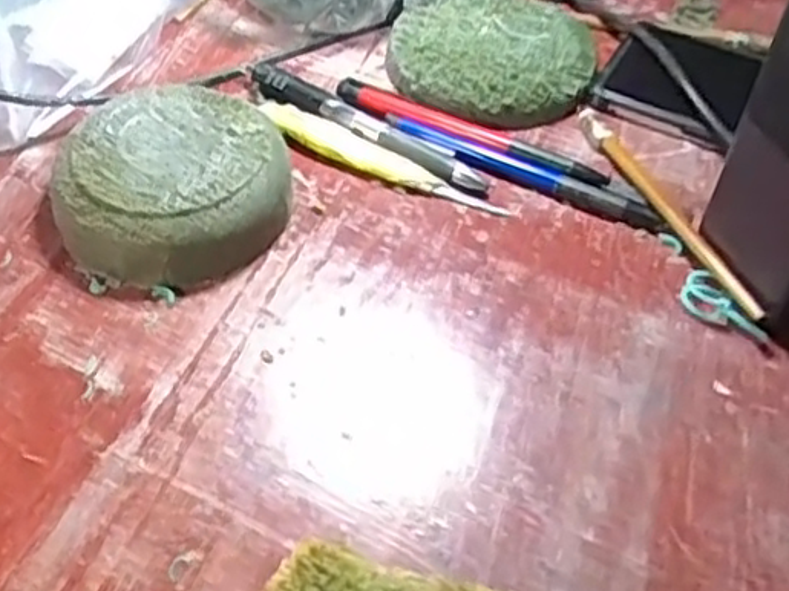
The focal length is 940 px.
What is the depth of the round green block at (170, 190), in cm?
42.9
